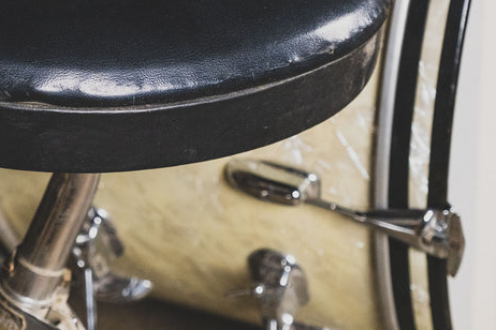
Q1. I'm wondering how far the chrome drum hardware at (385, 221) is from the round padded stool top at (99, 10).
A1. 33.4 centimeters

